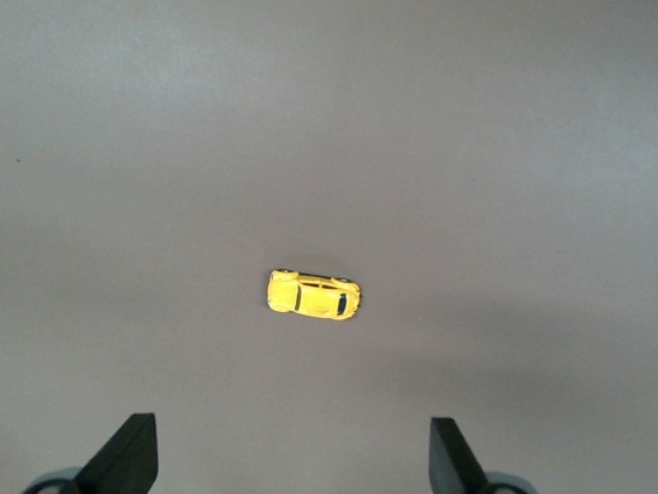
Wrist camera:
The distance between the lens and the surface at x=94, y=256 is 22 inches.
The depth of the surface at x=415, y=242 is 21 inches.
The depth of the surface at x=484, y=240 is 21 inches.
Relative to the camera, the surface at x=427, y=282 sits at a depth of 22 inches.
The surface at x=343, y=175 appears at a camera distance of 21 inches.
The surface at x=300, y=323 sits 22 inches from the camera.
